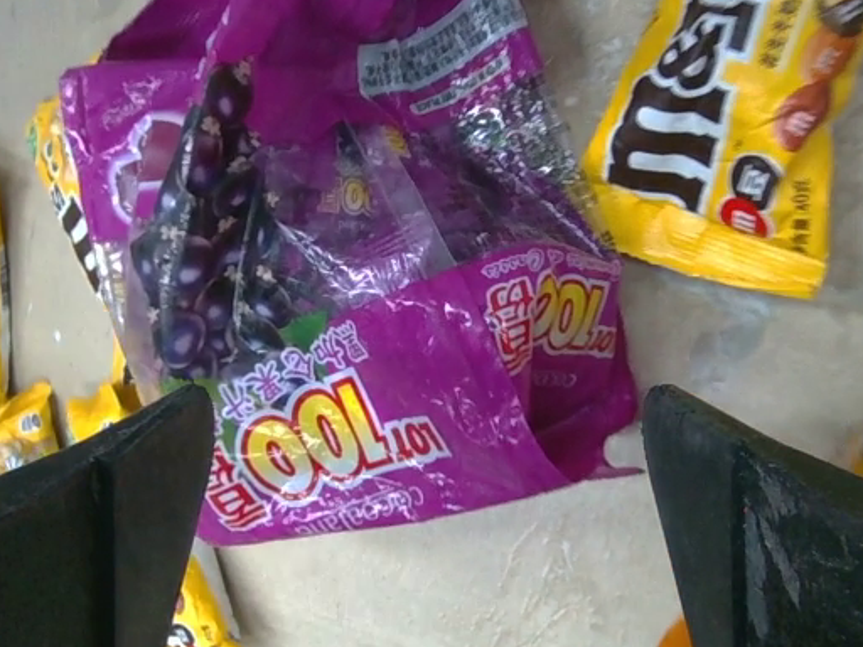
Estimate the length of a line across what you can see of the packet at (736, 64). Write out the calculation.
Physical span ~ 4.7 cm
Endpoints: (645, 34), (846, 101)
Span in the image = sqrt((846 - 645)**2 + (101 - 34)**2) = 212 px
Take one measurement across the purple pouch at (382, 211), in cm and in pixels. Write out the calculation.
Physical span ~ 11.0 cm
Endpoints: (129, 243), (582, 186)
Span in the image = sqrt((582 - 129)**2 + (243 - 186)**2) = 457 px
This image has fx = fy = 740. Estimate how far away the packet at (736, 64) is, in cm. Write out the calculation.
Depth = focal length * physical span / span in the image = 740 * 4.7 / 212 = 16.4 cm
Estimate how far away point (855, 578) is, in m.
0.075
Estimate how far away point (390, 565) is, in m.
0.258
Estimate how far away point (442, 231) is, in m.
0.165
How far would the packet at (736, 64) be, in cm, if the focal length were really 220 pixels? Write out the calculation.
Depth = focal length * physical span / span in the image = 220 * 4.7 / 212 = 4.9 cm
